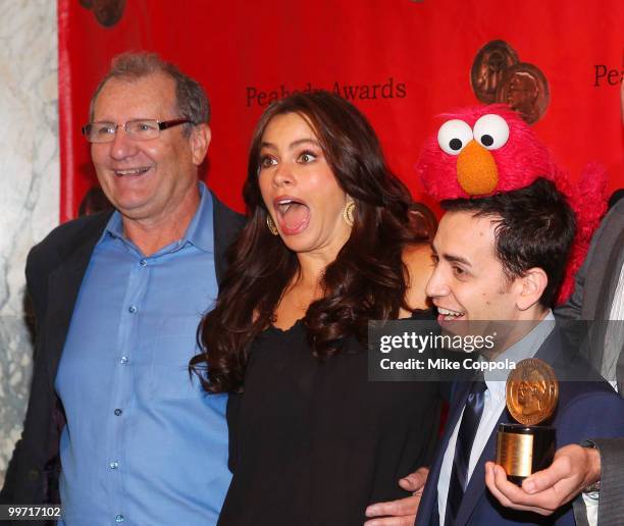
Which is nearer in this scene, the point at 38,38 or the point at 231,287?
the point at 231,287

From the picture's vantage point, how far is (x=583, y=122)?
316 cm

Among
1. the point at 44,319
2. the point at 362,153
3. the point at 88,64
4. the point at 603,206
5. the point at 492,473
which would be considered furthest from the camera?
the point at 88,64

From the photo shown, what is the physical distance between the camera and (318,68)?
3.65m

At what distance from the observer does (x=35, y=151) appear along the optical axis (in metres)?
4.16

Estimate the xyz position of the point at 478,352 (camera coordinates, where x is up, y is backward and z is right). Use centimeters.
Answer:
(-20, -205, 37)

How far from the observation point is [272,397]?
2.42 metres

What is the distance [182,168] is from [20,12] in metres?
1.68

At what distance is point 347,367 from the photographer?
2363mm

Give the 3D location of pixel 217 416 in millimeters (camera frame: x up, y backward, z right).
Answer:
(-445, -2682, -273)

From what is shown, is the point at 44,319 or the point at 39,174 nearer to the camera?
the point at 44,319

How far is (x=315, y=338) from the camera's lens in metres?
2.40

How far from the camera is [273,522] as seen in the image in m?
2.30

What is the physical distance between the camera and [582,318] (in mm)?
2248

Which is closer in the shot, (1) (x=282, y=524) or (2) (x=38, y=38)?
(1) (x=282, y=524)

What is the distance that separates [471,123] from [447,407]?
5.02 ft

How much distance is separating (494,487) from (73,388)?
5.12 feet

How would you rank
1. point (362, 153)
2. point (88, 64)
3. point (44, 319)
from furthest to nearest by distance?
point (88, 64)
point (44, 319)
point (362, 153)

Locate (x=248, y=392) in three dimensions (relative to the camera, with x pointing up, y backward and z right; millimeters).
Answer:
(-347, -2471, -170)

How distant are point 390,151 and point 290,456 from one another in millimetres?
1517

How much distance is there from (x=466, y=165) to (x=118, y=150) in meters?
1.31

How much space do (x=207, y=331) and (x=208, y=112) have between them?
84 cm

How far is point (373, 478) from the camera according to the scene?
2285 mm
